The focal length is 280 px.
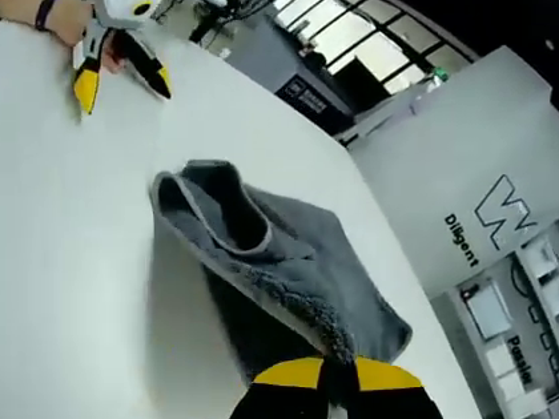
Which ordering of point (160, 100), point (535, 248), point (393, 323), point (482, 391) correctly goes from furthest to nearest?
point (482, 391) > point (535, 248) > point (393, 323) > point (160, 100)

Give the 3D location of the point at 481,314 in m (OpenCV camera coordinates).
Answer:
(1.477, 0.782, 1.600)

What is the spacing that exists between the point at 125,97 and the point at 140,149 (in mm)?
99

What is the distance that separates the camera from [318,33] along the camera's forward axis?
449.3 cm

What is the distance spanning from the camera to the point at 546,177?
1.64m

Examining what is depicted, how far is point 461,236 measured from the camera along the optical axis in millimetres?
2130

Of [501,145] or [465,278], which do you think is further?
[501,145]

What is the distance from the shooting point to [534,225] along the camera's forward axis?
167.7cm

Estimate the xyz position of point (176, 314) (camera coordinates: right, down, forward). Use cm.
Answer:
(-9.3, 8.8, 22.2)

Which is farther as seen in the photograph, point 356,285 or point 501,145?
point 501,145

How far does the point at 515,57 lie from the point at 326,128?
2.12 m

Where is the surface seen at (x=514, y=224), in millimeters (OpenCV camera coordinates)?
(1999, 93, 1810)

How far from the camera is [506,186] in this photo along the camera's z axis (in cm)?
189.8

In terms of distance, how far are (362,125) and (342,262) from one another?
7.300 feet

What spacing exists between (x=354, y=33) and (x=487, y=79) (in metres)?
2.73

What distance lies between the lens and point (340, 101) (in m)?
2.38

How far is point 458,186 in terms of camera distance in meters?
2.19

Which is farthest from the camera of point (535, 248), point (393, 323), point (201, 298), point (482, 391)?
point (482, 391)

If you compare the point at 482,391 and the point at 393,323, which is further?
the point at 482,391

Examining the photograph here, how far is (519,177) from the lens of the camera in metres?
1.82

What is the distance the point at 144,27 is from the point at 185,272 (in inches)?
21.50

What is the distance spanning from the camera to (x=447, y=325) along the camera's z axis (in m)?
2.00

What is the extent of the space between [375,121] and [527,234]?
5.319 ft
